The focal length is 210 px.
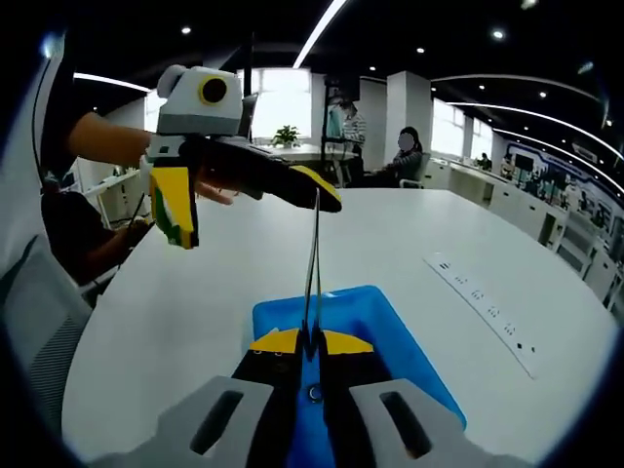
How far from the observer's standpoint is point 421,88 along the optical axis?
113.96 inches

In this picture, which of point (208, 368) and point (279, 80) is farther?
point (279, 80)

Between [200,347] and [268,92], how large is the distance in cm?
453.8

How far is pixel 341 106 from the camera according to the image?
1588 mm

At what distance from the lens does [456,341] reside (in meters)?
0.175

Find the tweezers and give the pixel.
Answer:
[312, 253]

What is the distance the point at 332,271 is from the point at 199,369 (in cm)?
22.1

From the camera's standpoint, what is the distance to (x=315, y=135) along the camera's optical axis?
13.159 ft

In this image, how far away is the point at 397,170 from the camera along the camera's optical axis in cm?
189.4

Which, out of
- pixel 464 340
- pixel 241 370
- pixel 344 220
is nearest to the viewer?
pixel 241 370

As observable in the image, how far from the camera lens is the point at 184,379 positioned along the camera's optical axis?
13.3 cm

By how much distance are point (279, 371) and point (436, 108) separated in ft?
18.947

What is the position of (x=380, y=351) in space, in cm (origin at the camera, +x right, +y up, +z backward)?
(6.6, -11.1, -17.2)

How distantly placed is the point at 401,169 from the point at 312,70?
335.5 centimetres

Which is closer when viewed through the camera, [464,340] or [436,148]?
[464,340]

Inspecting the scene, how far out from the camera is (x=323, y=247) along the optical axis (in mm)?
359

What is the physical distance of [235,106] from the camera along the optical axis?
5.83 inches

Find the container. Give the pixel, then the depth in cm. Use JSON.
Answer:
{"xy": [400, 332], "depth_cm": 15.0}

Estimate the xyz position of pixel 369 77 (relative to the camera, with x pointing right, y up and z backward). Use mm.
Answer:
(1267, 3650, -3488)
